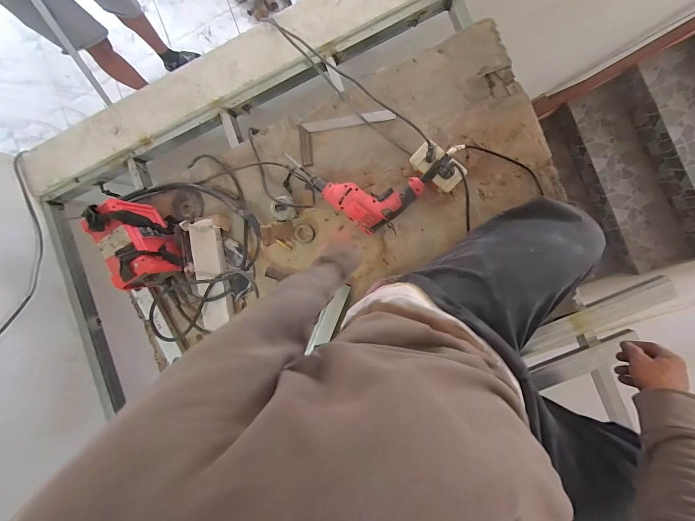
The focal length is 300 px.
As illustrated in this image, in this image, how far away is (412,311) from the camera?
439 mm

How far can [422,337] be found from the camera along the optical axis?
14.00 inches

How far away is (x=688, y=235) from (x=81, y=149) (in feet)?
9.059

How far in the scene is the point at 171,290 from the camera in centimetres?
78.1

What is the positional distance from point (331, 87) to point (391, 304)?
598 millimetres

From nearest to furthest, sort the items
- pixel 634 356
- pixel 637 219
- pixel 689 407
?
pixel 689 407 → pixel 634 356 → pixel 637 219

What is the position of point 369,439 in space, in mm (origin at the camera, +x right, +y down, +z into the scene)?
(11, 90, 153)

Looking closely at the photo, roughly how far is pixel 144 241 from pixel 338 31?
69.9cm

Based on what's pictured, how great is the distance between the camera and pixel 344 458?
138 millimetres

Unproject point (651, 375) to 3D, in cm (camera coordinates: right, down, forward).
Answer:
(45.6, 17.2, 45.4)

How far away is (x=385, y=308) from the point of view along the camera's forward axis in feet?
1.492

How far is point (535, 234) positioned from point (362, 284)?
0.391 metres

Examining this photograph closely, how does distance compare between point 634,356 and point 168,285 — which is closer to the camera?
point 634,356

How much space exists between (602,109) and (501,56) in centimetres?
169.9

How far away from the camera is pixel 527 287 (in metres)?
0.489

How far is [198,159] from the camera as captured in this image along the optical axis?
0.809 metres

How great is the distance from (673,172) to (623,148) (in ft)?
0.906

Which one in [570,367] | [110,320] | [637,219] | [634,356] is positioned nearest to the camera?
[634,356]

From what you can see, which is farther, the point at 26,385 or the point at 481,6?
the point at 481,6

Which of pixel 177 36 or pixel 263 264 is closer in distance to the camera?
pixel 263 264

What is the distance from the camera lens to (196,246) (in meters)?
0.764

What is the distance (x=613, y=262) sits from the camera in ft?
6.297

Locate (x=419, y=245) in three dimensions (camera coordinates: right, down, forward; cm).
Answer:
(17.6, -3.6, 73.8)
